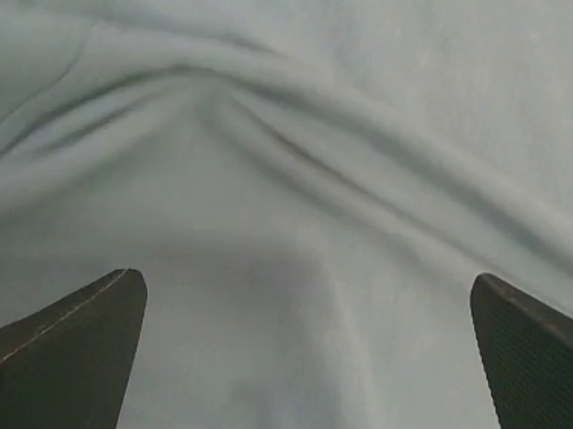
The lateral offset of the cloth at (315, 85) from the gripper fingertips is 3 millimetres to the right.
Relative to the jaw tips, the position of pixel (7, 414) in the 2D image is lower.
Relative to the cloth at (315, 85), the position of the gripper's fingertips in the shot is lower.
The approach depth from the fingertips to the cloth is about 89 millimetres.
